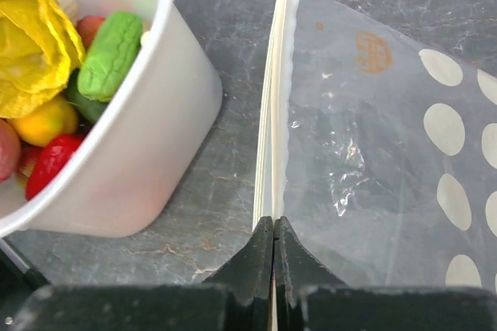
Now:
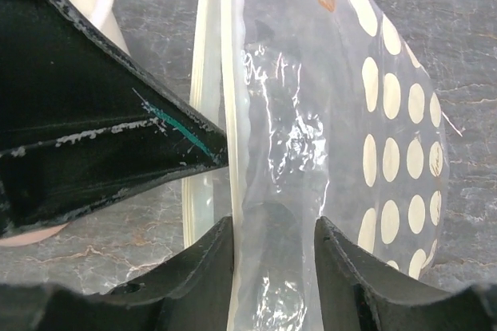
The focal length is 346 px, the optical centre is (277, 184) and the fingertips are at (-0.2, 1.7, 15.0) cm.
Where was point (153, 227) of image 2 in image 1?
[220, 234]
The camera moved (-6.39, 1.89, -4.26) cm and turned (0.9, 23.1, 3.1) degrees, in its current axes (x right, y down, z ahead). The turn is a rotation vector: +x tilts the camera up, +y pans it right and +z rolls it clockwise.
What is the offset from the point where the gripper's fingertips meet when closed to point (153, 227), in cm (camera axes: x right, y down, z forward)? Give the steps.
Same point in image 1: (220, 234)
Lens distortion: small
Without the rotation = (220, 234) rotated by (-0.9, -23.1, -3.1) degrees = (60, 256)
Parallax in x = 60 - 153 = -93 px
Pixels from centre = 60 - 277 = -217 px
Depth = (focal length · move right - pixels from centre · move ahead) / parallax = (346 · (-6.39) - (-217) · (-4.26)) / (-93) = (-2210.94 - 924.42) / (-93) = -3135.36 / (-93) = 33.7 cm
Right of the camera = (x - centre x) · depth / focal length = (153 - 277) · 33.7 / 346 = -12.1 cm
Down from the camera = (y - centre y) · depth / focal length = (227 - 184) · 33.7 / 346 = 4.2 cm
From the fingertips = (right, down, depth) - fingertips = (-12.1, 4.2, 33.7) - (-0.2, 1.7, 15.0) = (-11.9, 2.5, 18.7) cm
Between the fingers? no
